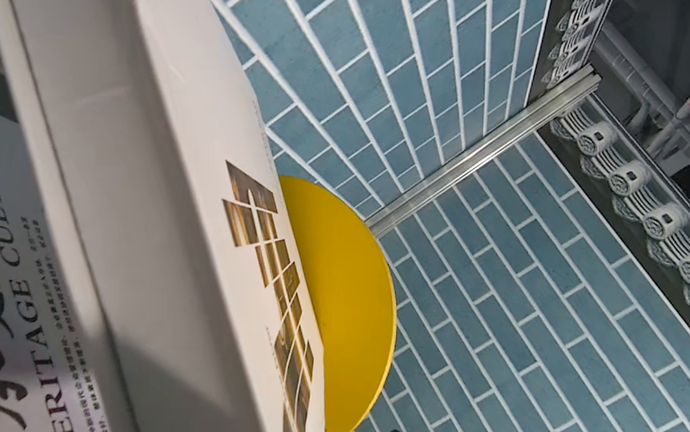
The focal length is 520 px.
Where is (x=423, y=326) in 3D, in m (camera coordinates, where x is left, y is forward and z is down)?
(-0.132, 0.935, 0.186)

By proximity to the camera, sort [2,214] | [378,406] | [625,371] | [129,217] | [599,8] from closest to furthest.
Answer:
[129,217]
[2,214]
[599,8]
[625,371]
[378,406]

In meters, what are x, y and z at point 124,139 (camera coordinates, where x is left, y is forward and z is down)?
(0.037, 0.083, -0.011)

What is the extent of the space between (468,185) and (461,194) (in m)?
0.020

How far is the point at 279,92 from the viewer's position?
1.592 ft

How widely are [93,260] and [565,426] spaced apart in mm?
909

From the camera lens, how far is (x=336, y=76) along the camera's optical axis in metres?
0.516

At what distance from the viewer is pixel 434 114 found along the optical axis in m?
0.729

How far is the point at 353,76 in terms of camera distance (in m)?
0.535

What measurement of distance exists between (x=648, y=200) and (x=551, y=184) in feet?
0.464

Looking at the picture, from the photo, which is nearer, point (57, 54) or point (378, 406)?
point (57, 54)

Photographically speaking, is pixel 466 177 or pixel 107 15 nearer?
pixel 107 15

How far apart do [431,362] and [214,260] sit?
88.4 cm

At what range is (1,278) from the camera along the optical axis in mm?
169

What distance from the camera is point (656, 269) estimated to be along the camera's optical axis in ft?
2.817

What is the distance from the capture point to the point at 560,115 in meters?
0.946

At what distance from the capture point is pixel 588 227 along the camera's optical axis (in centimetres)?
89.7

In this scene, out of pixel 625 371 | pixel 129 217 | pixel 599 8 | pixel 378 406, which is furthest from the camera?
pixel 378 406

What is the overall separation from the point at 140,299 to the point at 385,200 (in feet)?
2.877

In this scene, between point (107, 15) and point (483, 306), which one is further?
point (483, 306)

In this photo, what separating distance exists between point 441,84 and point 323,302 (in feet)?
1.258

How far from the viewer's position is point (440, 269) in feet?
3.110

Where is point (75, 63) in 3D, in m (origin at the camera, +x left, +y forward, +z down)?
(0.045, 0.083, -0.023)
